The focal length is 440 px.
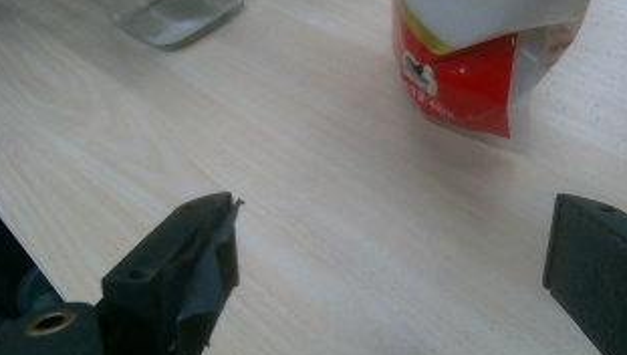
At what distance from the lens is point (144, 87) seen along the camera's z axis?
25.9 centimetres

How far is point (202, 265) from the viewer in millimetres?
79

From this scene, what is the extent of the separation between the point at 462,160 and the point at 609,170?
0.061 m

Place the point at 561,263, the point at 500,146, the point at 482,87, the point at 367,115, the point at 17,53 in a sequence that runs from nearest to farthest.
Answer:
1. the point at 561,263
2. the point at 482,87
3. the point at 500,146
4. the point at 367,115
5. the point at 17,53

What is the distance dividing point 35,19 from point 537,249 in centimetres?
36.2

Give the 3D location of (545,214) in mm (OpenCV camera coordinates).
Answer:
(92, 15, 165)

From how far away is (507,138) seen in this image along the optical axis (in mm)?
176

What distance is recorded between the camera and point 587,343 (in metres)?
0.133

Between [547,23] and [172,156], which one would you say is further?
[172,156]

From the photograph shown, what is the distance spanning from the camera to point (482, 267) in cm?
15.6

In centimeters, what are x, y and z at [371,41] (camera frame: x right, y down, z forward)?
(3.5, -7.9, 25.6)

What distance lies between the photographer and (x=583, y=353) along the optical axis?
13.1 centimetres

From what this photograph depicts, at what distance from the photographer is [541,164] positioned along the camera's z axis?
0.181 metres

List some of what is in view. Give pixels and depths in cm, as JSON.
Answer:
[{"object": "pouch", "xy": [478, 37], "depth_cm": 14.3}]

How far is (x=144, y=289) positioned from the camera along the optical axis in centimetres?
6.4

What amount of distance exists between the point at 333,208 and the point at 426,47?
0.241ft

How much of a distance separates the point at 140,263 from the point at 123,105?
20.4 cm

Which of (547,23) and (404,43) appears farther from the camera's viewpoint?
(404,43)
